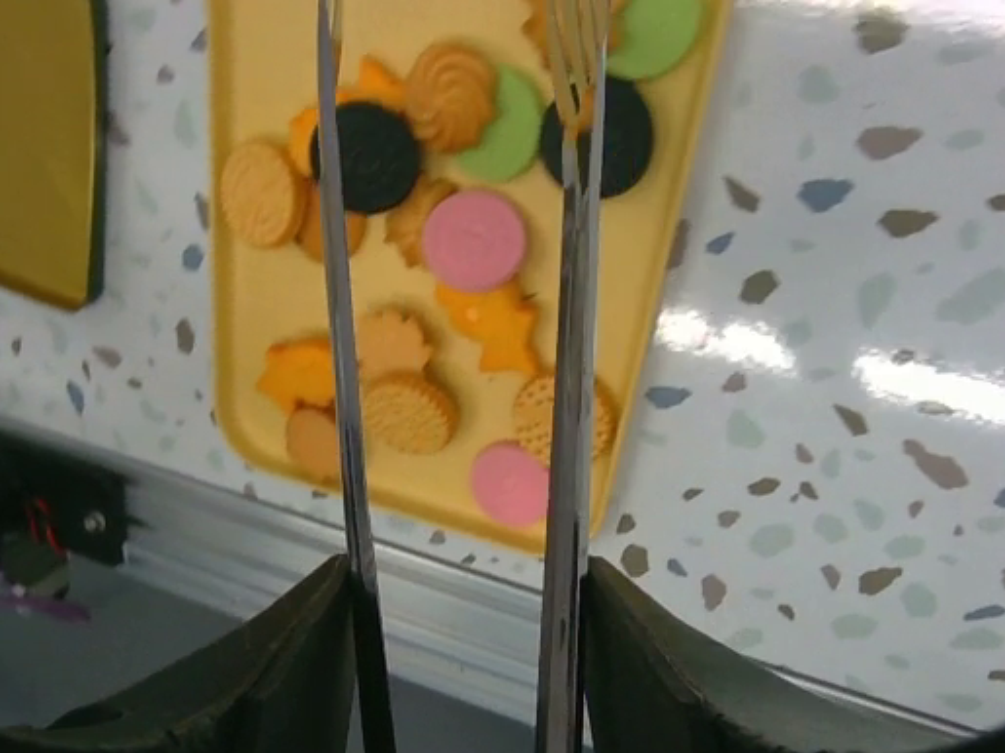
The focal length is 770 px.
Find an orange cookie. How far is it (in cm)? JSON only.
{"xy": [262, 194], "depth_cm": 35.4}
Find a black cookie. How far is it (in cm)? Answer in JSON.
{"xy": [379, 155], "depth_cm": 32.0}
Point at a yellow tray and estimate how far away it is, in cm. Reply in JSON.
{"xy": [268, 291], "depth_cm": 39.2}
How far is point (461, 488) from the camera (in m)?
0.40
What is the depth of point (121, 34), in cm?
36.5
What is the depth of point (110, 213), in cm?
40.9
